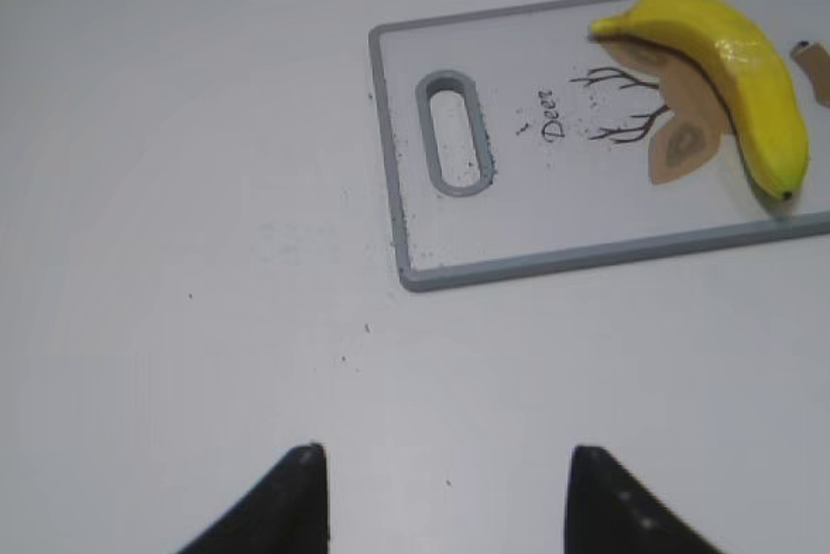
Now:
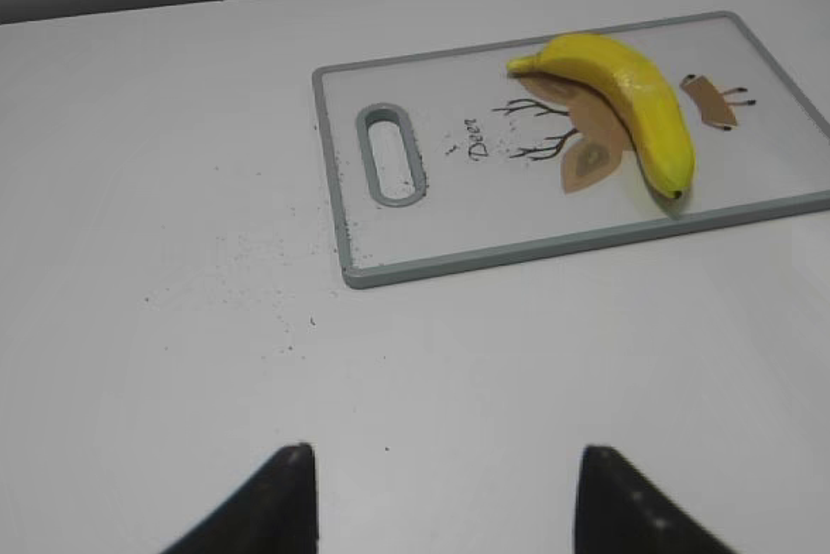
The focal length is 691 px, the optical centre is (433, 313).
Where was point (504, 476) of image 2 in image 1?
hidden
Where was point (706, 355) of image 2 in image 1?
[812, 389]
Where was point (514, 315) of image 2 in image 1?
[590, 330]
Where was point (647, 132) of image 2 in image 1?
[754, 117]
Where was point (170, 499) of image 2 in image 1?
hidden
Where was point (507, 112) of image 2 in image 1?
[587, 83]
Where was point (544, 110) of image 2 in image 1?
[630, 82]
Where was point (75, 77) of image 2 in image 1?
[114, 32]
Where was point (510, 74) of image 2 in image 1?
[592, 37]
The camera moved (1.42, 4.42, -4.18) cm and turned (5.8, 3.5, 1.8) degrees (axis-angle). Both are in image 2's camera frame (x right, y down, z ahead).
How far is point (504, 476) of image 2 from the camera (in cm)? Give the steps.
In image 1: hidden, so can't triangulate
Depth ≈ 36.2 cm
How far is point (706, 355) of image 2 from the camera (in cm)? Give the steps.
In image 1: (812, 389)
Lens distortion: small
Corrected for the turn = (812, 389) rotated by (-5.8, -3.5, -1.8) degrees = (767, 446)
Disparity in y = 446 - 355 = 91 px
Pixels from centre = 446 - 313 = 133 px
Depth = (focal length × move down - pixels from centre × move ahead) / disparity = (691 × 4.42 - 133 × (-4.18)) / 91 = (3054.22 - (-555.94)) / 91 = 3610.16 / 91 = 39.7 cm
